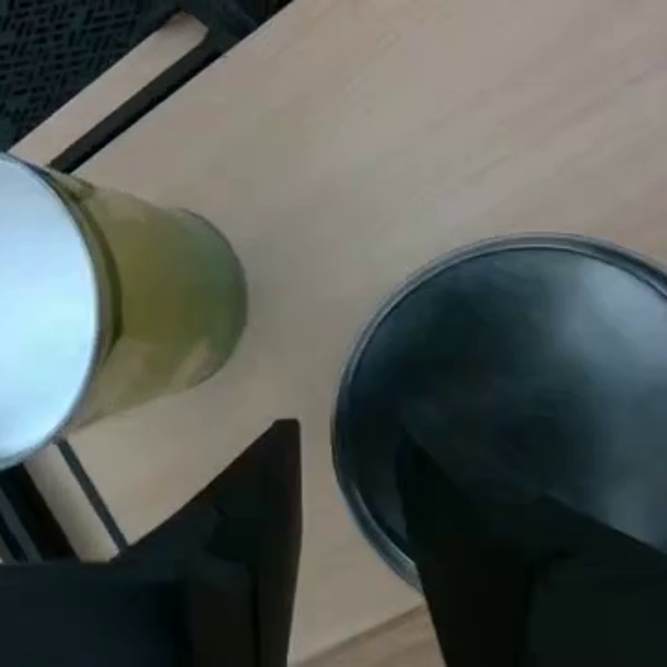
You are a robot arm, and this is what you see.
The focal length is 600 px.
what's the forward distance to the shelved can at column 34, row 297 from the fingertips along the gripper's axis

About 1.7 centimeters.

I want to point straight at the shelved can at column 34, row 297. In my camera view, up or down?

Up.

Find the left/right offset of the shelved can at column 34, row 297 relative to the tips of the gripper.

Left 6.1 centimeters.

